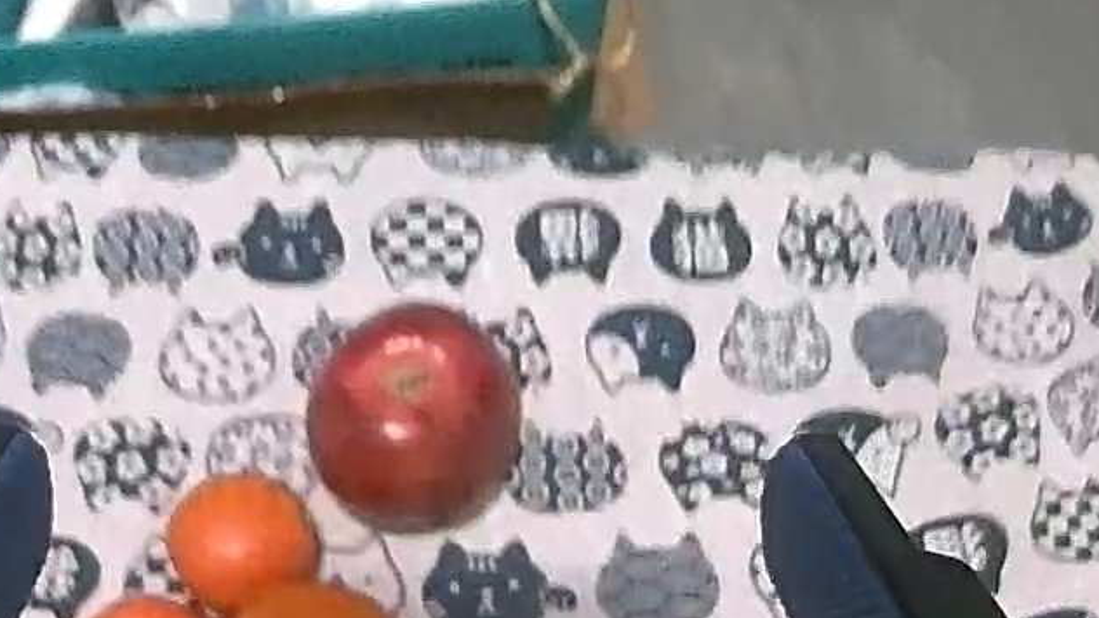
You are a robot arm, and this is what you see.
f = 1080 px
Going from the top of the image toward the bottom, which do you get to later: the small orange @ x=240, y=535 or the red apple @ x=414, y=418? -> the small orange
To shift the view from the red apple toward the small orange @ x=240, y=535, should the camera pan left or right? -> left
Mirror this picture across its horizontal midline: is the small orange @ x=240, y=535 now left or right of centre? -> left
Which is nearer to bumping into the top border of the picture: the red apple or the small orange @ x=240, y=535? -> the red apple
